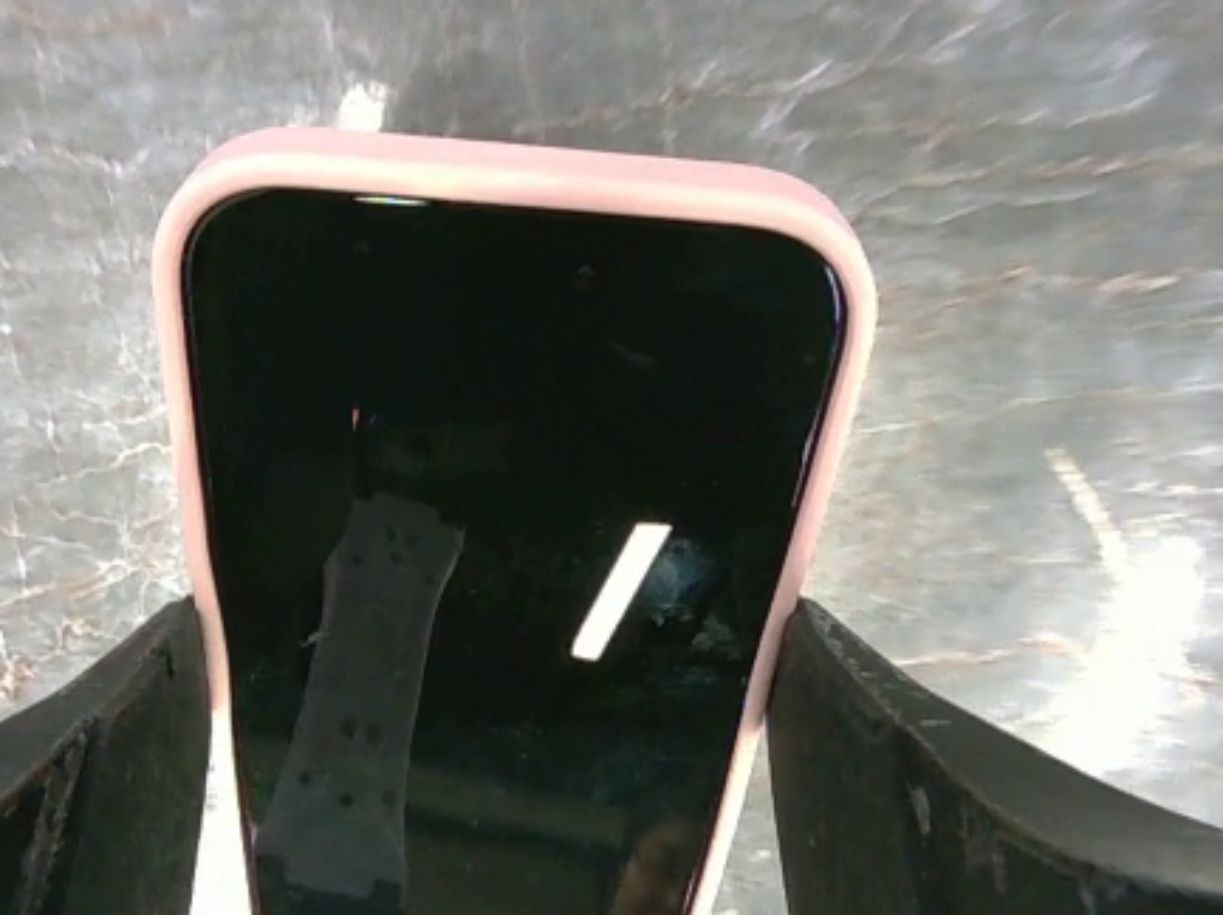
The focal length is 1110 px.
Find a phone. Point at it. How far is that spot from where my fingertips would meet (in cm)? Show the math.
Where the fingertips would meet: at (503, 631), depth ~ 14.9 cm
Phone: at (501, 577), depth ~ 13.6 cm
Forward = object depth - fingertip depth = 13.6 - 14.9 = -1.3 cm
Right of the fingertips ~ 0.0 cm
Down from the fingertips ~ -0.8 cm
Distance = sqrt(forward**2 + right**2 + down**2) = sqrt((-1.3)**2 + 0.0**2 + (-0.8)**2) = 1.5 cm
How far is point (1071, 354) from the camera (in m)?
0.20
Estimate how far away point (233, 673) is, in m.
0.15
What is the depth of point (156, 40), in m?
0.19
